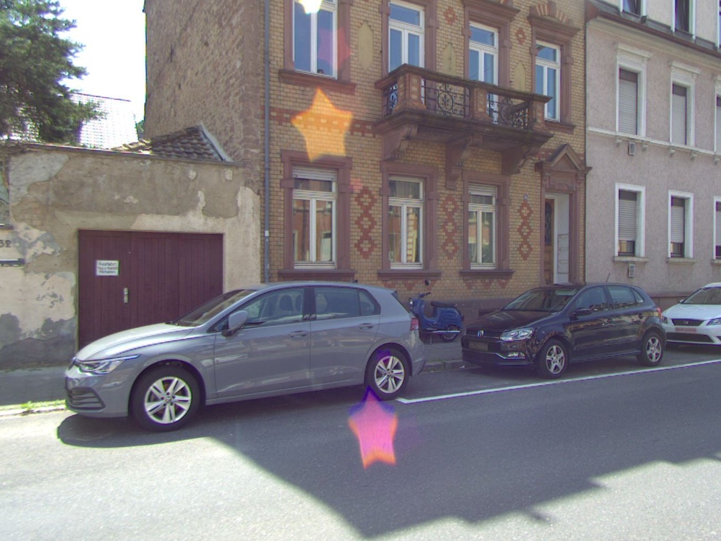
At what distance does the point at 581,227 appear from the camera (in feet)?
46.0

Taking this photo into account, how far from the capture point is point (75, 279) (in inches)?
339

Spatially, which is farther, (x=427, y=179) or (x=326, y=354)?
(x=427, y=179)

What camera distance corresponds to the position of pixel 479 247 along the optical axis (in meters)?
13.2

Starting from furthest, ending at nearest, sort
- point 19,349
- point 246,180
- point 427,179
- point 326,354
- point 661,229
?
1. point 661,229
2. point 427,179
3. point 246,180
4. point 19,349
5. point 326,354

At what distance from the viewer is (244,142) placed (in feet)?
31.8

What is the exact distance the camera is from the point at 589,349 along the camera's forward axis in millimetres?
8406

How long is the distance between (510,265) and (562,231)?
2331mm

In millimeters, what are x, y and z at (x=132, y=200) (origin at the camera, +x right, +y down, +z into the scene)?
(-3796, -1118, 8834)

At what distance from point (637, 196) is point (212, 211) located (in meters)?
12.2

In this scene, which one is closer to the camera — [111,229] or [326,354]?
[326,354]

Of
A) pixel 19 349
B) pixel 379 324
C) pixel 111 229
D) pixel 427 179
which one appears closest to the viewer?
pixel 379 324

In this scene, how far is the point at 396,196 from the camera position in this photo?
37.9 ft

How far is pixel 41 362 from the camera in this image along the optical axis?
824cm

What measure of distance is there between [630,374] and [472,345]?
2.48 meters

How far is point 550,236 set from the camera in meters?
14.4

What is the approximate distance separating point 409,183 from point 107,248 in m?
6.63

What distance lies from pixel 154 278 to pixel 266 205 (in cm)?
235

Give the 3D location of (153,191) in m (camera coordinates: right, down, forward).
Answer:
(-3.50, -1.29, 8.96)

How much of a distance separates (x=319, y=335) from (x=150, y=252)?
4476 mm

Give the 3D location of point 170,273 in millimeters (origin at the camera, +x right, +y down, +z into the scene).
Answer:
(-3339, 47, 9308)

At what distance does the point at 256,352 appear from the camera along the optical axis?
18.7 feet

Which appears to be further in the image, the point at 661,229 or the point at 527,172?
the point at 661,229
